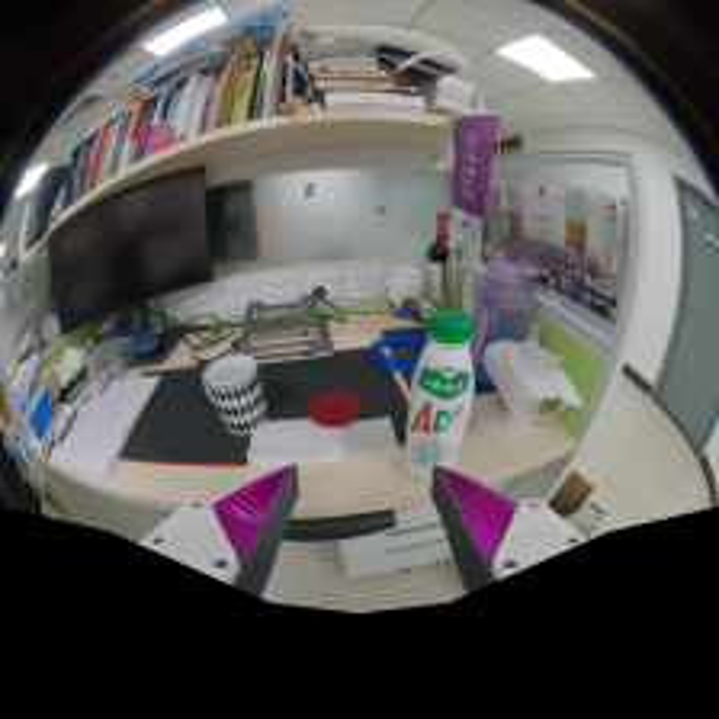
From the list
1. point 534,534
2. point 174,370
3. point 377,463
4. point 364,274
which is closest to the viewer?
point 534,534

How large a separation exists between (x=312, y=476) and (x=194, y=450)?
0.202 metres

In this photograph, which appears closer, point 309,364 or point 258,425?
point 258,425

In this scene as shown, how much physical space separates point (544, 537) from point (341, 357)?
1.852 feet

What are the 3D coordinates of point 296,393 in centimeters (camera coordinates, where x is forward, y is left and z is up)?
(50.6, 11.9, -6.5)

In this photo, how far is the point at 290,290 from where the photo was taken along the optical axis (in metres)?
0.861

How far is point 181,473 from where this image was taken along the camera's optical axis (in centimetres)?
32.8

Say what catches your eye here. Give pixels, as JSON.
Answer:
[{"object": "wall shelf", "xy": [226, 146]}, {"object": "dark monitor", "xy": [129, 242]}]

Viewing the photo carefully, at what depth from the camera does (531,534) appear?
0.219 feet

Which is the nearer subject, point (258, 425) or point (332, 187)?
point (258, 425)

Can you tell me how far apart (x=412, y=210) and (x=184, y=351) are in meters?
0.830

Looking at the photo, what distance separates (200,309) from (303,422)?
65.2 cm

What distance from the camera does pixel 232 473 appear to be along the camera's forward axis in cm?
33.8

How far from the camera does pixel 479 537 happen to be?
7.8cm

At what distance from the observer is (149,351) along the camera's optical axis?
63.1cm

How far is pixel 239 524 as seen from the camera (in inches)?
3.31

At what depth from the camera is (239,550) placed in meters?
0.069

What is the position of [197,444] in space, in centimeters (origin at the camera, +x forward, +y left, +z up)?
(37.9, 26.3, -13.9)
